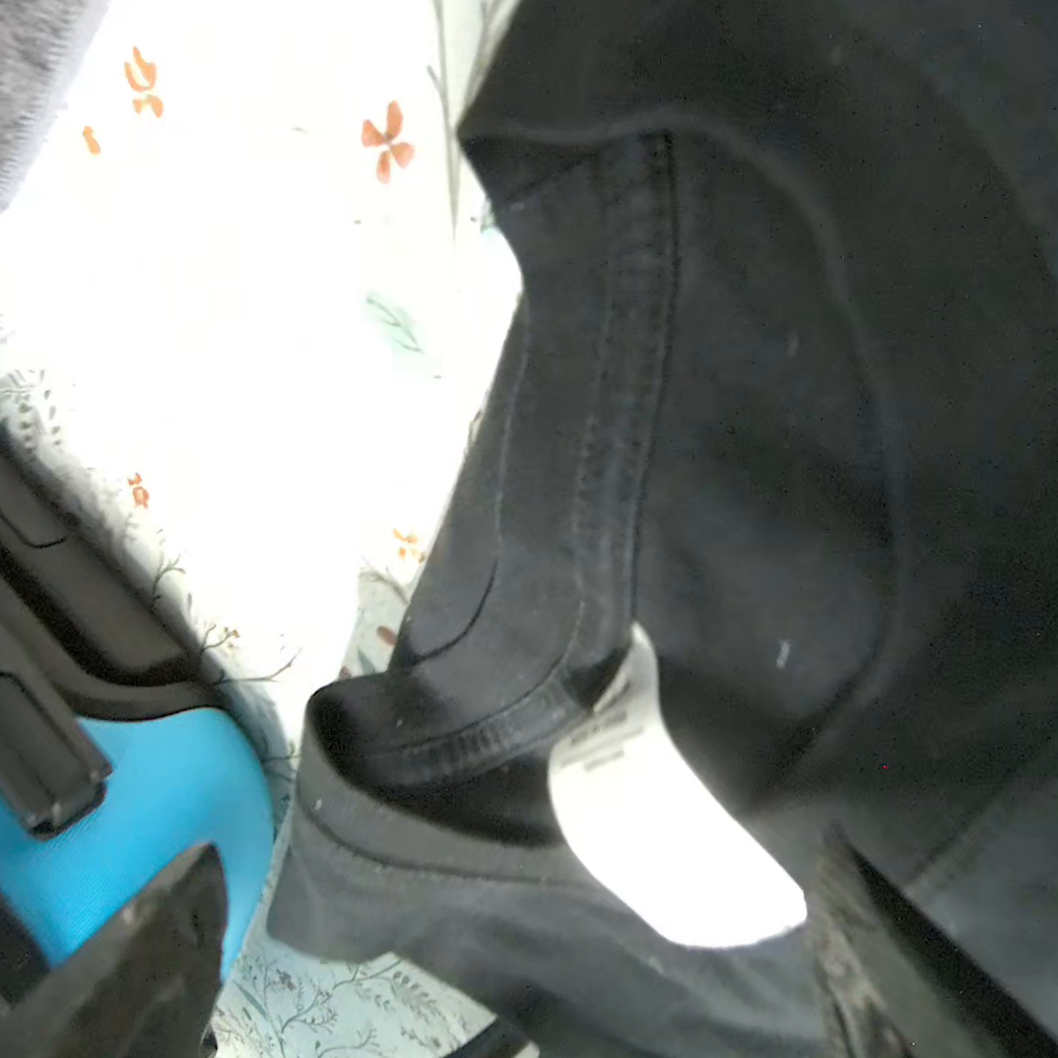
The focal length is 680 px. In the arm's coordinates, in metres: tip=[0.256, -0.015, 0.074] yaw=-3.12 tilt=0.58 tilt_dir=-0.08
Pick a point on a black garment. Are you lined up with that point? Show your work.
Black garment: pixel (1012, 400)
Going straight down, the gripper lands at: (575, 795)
Gap right in the picture ≈ 0.042 m
Gap up in the picture ≈ 0.064 m
Picture right, in the arm's axes = (cos(yaw), sin(yaw)) = (cos(-3.12), sin(-3.12)) = (-1.000, -0.022)
Picture up, in the arm's axes = (-sin(yaw), cos(yaw)) = (0.022, -1.000)
Move = gap right × picture right + gap up × picture up = 0.042 × (-1.000, -0.022) + 0.064 × (0.022, -1.000) = (-0.041, -0.065) m
Goal = tip + move = (0.256, -0.015) + (-0.041, -0.065) = (0.215, -0.080) m
Distance to move = √((-0.041)² + (-0.065)²) = 0.077 m
Lined up (within 0.02 m)? 0.077 ≥ 0.02, so no
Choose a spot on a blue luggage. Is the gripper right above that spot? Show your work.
Blue luggage: pixel (23, 759)
Going straight down, the gripper lands at: (575, 795)
Gap right in the picture ≈ -0.162 m
Gap up in the picture ≈ -0.059 m (measured in the arm's xy plane; from this camera angle, the point appears above the landing spot)
Picture right, in the arm's axes = (cos(yaw), sin(yaw)) = (cos(-3.12), sin(-3.12)) = (-1.000, -0.022)
Picture up, in the arm's axes = (-sin(yaw), cos(yaw)) = (0.022, -1.000)
Move = gap right × picture right + gap up × picture up = -0.162 × (-1.000, -0.022) + (-0.059) × (0.022, -1.000) = (0.161, 0.063) m
Goal = tip + move = (0.256, -0.015) + (0.161, 0.063) = (0.417, 0.048) m
Distance to move = √(0.161² + 0.063²) = 0.173 m
Lined up (within 0.02 m)? 0.173 ≥ 0.02, so no
